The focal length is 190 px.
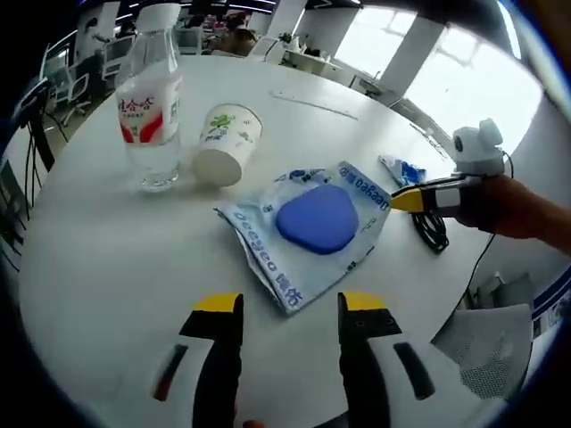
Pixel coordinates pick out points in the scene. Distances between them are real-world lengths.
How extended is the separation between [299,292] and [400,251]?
166mm

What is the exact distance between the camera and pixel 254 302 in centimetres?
13.3

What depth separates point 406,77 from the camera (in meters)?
1.909

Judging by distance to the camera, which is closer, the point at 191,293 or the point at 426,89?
the point at 191,293

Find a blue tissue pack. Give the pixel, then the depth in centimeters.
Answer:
(401,169), 33.0 centimeters

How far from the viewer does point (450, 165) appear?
0.940 m

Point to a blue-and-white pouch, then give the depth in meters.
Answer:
[276,253], 0.156 meters

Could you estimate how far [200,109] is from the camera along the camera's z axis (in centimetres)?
27.1

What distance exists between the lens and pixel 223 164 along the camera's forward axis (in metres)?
0.158

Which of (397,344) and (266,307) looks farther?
(266,307)

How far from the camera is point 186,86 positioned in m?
0.322

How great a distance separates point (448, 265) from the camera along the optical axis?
253mm

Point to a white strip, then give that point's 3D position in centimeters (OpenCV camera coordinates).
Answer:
[312,102], at (6.0, -30.7, 46.2)

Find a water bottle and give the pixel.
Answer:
(147, 98)

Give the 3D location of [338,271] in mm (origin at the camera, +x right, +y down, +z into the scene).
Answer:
(46, 57, 172)

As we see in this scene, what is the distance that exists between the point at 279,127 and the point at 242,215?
0.214 meters

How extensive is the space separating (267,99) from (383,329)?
453 millimetres

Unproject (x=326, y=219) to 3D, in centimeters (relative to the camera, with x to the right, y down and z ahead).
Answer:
(3.6, 0.8, 19.5)

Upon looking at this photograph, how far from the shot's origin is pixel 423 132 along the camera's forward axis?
123.3 cm

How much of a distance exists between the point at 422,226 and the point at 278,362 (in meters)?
0.301

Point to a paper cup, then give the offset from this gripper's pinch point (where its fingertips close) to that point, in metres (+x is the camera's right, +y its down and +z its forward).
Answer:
(227, 143), offset (-0.054, -0.112, 0.029)

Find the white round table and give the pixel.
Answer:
(107, 259)
